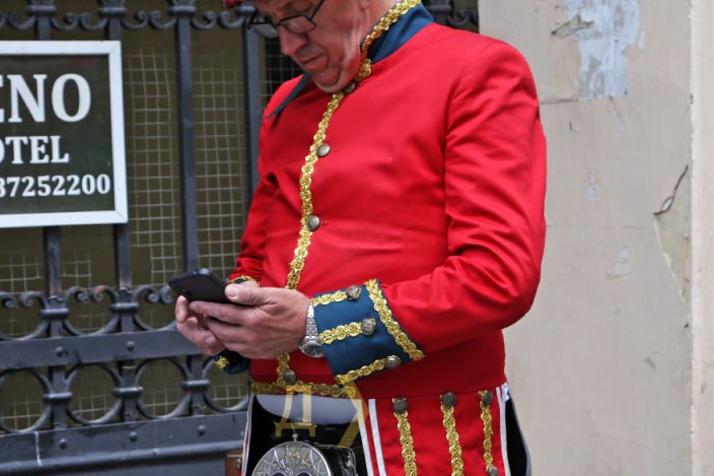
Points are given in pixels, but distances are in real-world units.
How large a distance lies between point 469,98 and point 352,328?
393 millimetres

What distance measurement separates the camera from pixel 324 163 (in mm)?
2483

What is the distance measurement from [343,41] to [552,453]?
165 cm

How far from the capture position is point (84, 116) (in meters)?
3.68

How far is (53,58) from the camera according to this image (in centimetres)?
364

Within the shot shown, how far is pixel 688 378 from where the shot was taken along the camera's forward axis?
3.44 metres

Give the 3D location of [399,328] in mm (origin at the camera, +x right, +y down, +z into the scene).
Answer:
(63, 134, 2310)

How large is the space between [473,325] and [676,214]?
1.30 metres

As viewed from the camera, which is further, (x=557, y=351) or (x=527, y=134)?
(x=557, y=351)

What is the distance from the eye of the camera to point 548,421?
382cm

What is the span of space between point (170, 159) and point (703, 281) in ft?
4.35

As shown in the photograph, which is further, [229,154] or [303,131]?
[229,154]

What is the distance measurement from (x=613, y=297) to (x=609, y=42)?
59cm

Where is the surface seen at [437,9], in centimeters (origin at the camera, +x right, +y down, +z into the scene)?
(21, -59, 403)

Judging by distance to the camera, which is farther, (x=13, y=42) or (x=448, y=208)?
(x=13, y=42)

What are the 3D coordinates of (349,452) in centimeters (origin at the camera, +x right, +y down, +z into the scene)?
(-1, 33, 242)

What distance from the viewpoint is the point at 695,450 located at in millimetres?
3446

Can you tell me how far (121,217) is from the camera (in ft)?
12.1

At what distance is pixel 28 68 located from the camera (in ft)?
11.9

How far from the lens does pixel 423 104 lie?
2.41 m

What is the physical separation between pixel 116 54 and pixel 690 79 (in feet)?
4.38
